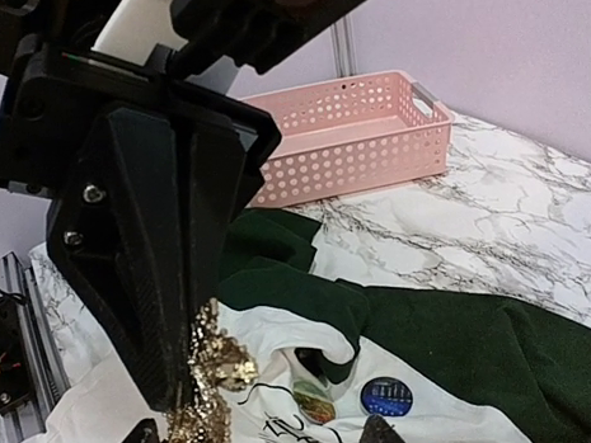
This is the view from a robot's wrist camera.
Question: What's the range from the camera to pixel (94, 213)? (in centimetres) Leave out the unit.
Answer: 12.0

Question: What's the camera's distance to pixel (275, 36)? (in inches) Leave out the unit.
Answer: 4.1

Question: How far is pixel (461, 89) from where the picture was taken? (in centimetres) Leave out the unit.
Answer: 68.3

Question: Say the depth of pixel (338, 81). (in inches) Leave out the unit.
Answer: 26.5

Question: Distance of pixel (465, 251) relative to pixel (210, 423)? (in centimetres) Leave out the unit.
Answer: 42.3

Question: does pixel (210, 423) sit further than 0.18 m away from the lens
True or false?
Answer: False

